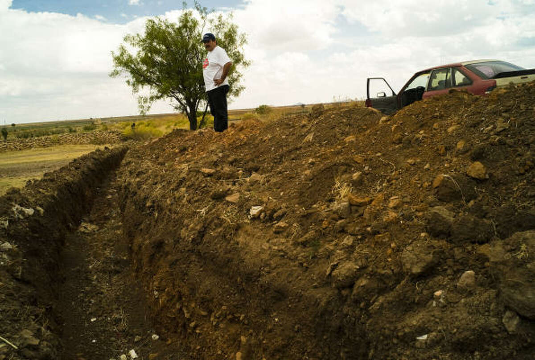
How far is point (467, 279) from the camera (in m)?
2.21
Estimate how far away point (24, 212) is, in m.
5.52
